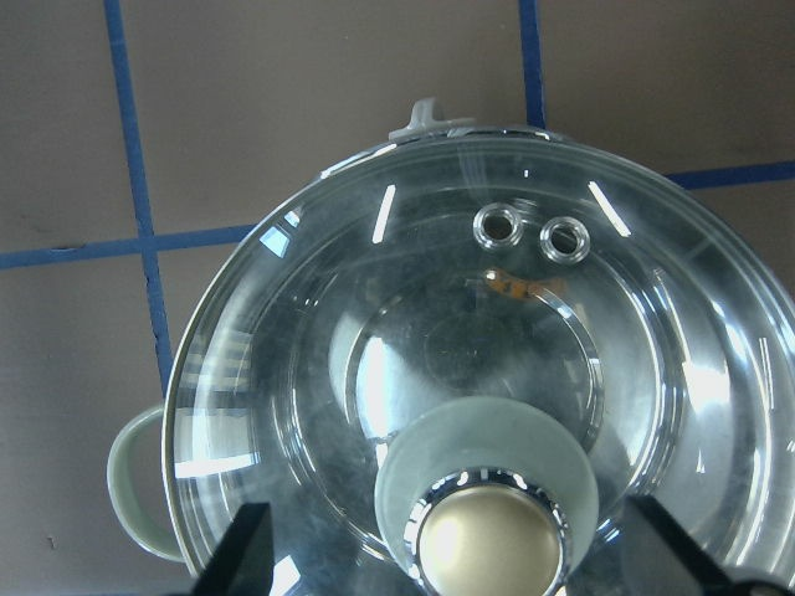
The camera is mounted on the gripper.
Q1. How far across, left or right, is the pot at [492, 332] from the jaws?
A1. Right by 1.4in

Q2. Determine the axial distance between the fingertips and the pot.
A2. Approx. 5.3in

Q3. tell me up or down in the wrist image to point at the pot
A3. Up

